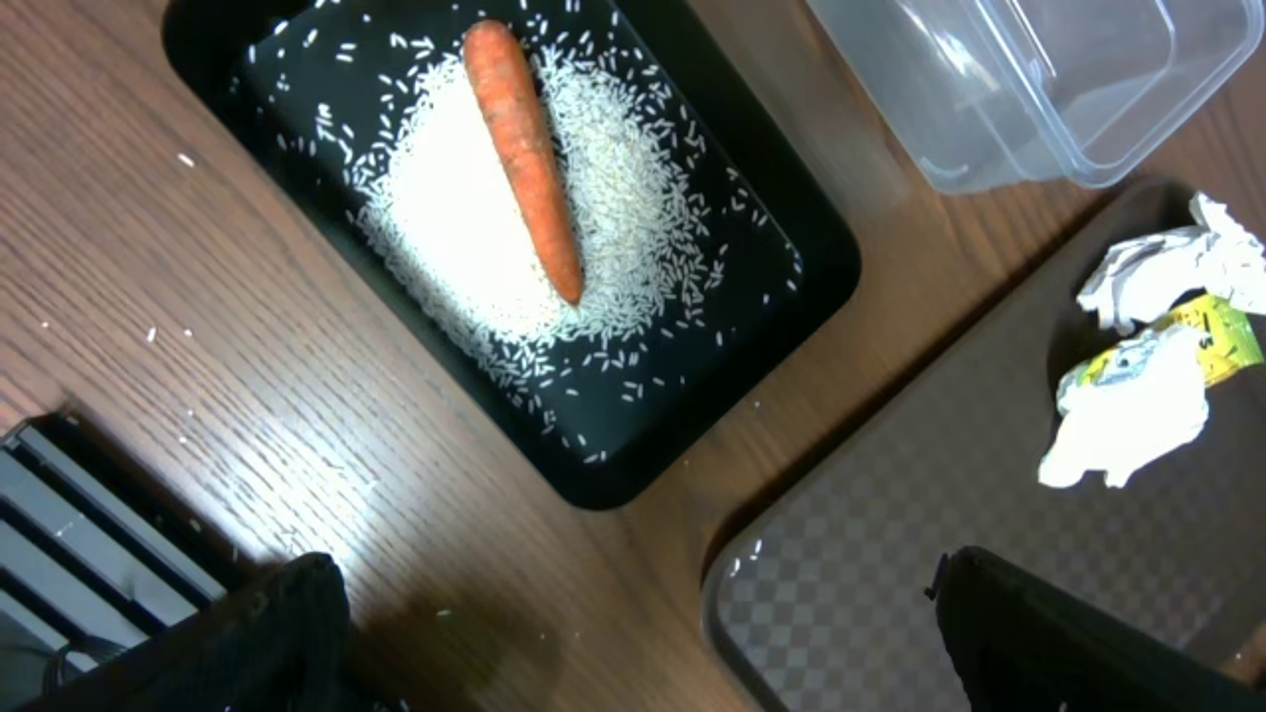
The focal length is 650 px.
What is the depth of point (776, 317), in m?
0.34
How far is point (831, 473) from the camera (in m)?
0.36
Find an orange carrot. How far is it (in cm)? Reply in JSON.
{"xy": [499, 72], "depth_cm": 27.9}
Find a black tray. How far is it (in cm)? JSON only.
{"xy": [798, 248], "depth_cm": 34.2}
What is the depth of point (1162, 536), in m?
0.42
